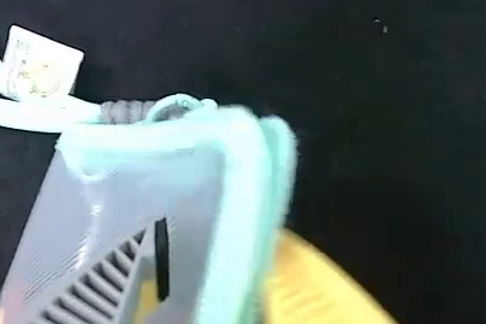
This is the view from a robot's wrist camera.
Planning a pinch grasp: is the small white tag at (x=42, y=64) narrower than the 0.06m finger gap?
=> yep
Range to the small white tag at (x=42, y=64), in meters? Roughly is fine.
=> 0.22m
